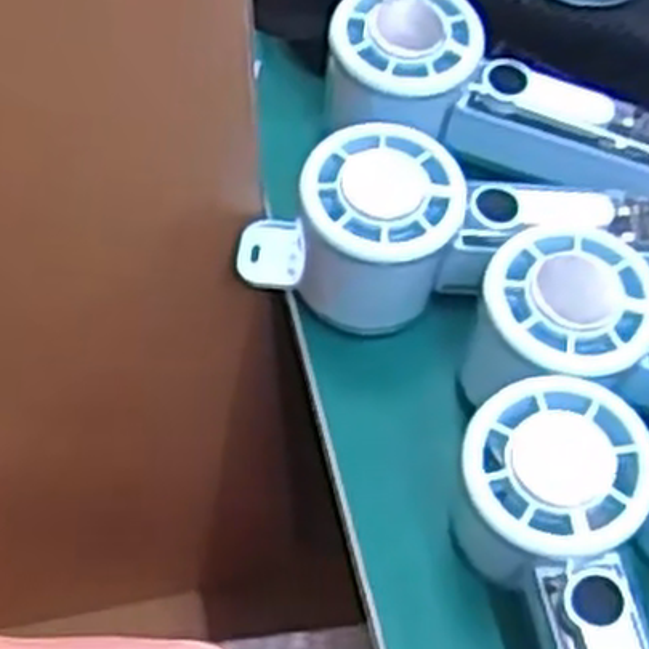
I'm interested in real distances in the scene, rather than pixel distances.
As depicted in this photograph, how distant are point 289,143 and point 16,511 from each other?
0.731 feet

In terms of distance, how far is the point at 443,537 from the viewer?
1.374ft

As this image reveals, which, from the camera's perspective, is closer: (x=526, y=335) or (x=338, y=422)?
(x=526, y=335)

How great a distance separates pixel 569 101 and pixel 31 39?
20.5 centimetres

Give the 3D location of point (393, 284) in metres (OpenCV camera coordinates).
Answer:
(0.025, -0.015, 0.447)

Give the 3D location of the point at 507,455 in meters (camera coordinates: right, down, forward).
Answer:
(0.056, 0.040, 0.368)

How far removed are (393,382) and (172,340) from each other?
0.12 m

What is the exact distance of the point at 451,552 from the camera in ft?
1.36

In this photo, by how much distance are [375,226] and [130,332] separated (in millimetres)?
144

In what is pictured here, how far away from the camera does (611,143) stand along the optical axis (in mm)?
460

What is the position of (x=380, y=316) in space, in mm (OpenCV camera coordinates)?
(21, -3, 453)

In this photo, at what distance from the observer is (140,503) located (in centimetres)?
59.7

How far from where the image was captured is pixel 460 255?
0.43 m

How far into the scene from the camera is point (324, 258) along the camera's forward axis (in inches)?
17.43

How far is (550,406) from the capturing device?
0.37 m

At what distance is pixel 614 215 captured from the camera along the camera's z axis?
43.3 centimetres

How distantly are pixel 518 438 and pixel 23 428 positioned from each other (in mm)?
263

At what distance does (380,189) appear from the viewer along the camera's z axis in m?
0.43

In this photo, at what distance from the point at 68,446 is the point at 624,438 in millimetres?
285
